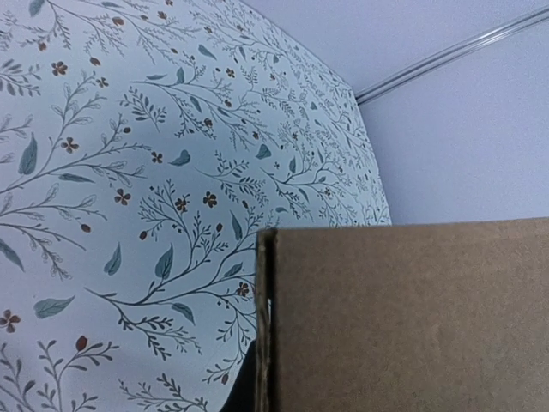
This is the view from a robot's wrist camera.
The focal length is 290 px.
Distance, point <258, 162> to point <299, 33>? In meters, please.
0.412 m

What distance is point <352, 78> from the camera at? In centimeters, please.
77.0 cm

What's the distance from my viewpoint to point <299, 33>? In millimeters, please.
591 mm

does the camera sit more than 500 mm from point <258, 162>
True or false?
false

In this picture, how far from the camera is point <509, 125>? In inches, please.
21.5 in

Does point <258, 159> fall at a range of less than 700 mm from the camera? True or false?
true

